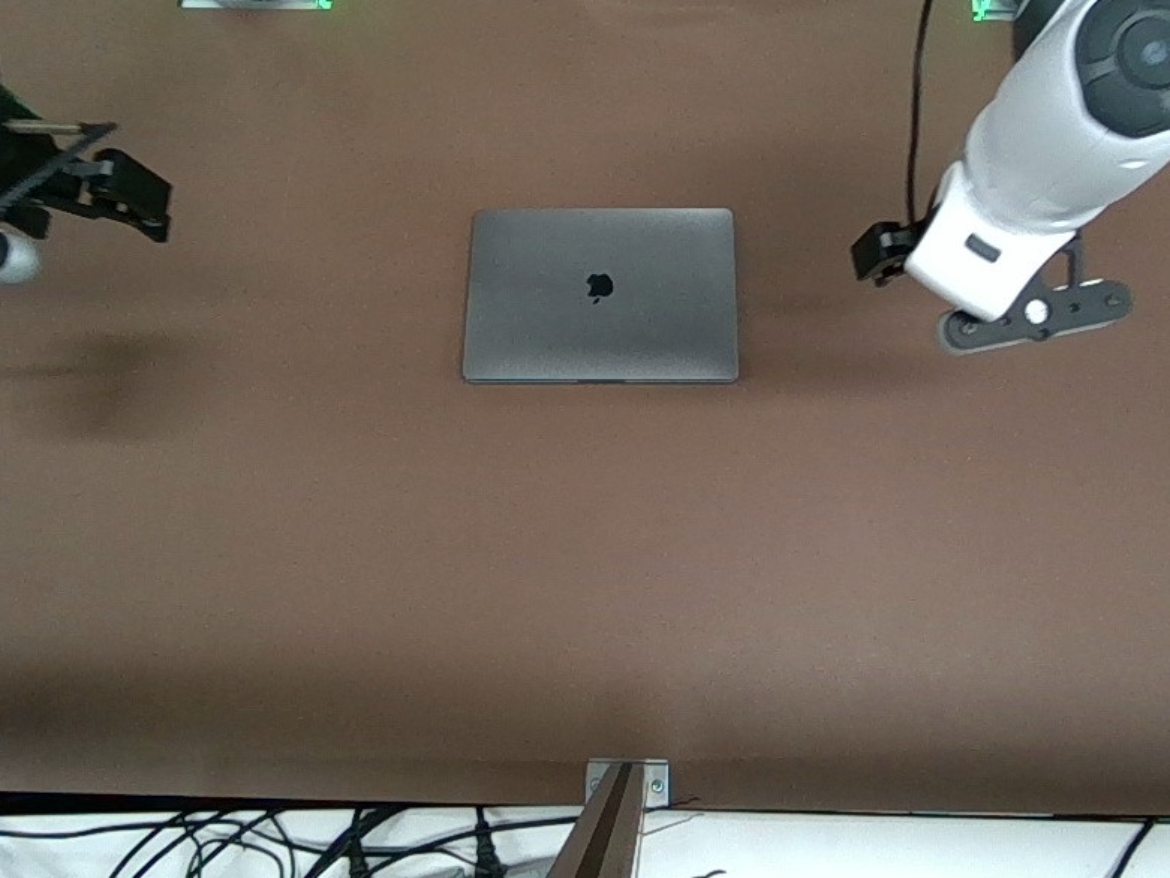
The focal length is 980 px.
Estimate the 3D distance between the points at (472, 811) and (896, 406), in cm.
60.6
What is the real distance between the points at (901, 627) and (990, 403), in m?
0.266
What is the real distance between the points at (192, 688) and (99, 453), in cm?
27.9
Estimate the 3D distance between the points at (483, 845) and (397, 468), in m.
0.385
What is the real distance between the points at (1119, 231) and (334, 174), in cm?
93.5
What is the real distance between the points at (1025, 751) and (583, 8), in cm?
98.0
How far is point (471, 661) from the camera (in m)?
0.998
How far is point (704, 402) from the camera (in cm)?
108.3
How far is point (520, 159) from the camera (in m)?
1.183
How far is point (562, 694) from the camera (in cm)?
98.8
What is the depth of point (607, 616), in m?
1.012
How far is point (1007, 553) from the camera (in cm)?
103.1
